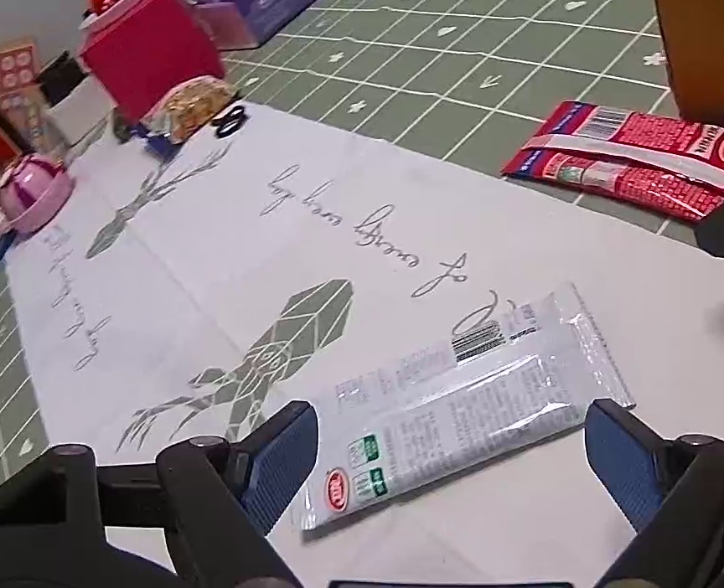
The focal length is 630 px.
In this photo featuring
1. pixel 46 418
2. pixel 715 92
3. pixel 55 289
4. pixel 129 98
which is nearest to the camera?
pixel 715 92

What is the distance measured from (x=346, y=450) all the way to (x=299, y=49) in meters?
0.451

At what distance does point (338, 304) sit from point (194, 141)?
0.307 meters

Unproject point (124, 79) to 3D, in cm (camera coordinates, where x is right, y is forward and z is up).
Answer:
(-25.3, 59.3, 21.8)

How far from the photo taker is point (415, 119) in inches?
15.56

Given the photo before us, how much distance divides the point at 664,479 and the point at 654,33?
0.337 metres

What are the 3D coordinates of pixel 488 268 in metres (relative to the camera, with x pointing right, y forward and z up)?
(0.058, 0.283, 0.012)

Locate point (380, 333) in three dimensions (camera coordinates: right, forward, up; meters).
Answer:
(0.008, 0.291, -0.018)

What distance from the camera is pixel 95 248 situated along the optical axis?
0.513 m

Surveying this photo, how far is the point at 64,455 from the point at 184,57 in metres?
0.593

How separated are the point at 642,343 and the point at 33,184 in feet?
2.024

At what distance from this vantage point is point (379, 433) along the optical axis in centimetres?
24.1

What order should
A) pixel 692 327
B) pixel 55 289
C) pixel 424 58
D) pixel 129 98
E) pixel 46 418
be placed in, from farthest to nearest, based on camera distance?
pixel 129 98 → pixel 55 289 → pixel 424 58 → pixel 46 418 → pixel 692 327

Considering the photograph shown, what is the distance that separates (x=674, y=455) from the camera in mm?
98

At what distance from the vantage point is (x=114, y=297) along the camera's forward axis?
44.3 centimetres

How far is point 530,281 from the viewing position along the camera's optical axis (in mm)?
266

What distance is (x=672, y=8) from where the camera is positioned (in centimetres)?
22.5

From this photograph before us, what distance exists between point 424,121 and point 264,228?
12.2 cm

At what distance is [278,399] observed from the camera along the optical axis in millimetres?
297

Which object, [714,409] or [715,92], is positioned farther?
[715,92]

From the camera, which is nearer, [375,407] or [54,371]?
[375,407]

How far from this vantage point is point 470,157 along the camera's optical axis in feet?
1.124

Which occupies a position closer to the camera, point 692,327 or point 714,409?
point 714,409
